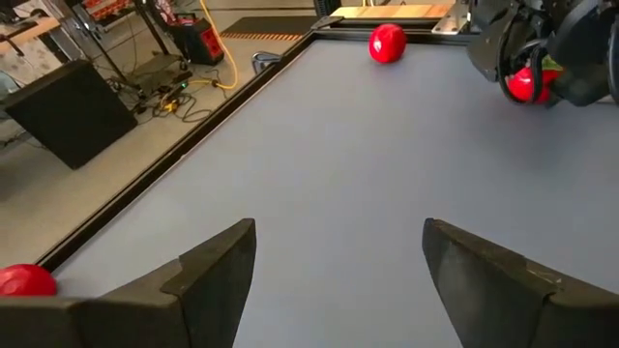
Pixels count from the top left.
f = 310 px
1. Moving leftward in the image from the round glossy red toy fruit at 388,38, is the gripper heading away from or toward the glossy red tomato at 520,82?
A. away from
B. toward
A
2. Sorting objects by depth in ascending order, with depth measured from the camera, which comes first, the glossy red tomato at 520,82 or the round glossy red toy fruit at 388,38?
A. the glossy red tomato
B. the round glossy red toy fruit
A
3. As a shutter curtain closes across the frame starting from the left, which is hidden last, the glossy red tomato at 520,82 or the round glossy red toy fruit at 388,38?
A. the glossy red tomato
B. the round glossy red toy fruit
A
